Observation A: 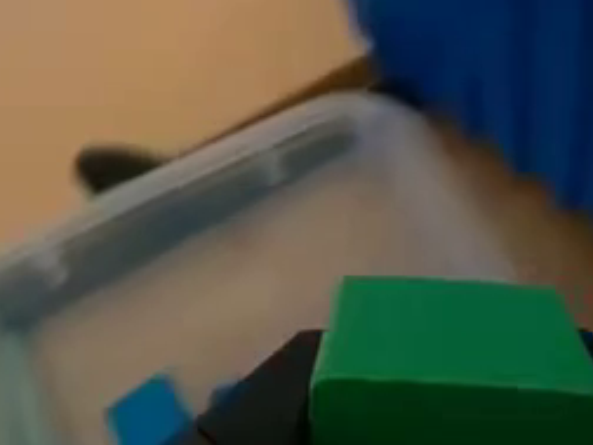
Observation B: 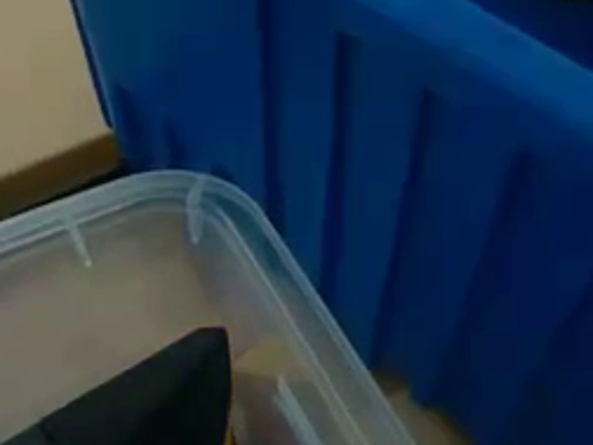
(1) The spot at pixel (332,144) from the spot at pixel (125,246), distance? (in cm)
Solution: 7.1 cm
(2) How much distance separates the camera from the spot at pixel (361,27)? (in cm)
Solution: 18.0 cm
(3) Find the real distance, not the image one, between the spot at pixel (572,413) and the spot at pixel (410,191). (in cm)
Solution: 9.0 cm
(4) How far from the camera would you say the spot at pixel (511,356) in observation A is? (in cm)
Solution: 8.2 cm
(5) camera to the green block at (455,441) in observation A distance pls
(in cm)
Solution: 7.8 cm
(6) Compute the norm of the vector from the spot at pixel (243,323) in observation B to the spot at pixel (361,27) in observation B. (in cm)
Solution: 10.3 cm
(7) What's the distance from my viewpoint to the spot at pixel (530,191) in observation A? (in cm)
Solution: 38.8 cm
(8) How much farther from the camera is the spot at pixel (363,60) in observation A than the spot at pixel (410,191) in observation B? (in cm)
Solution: 25.8 cm
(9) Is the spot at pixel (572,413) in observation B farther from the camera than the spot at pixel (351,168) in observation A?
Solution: no
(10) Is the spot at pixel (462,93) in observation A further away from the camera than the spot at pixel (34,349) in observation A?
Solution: no
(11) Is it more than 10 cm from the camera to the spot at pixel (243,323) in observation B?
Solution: yes
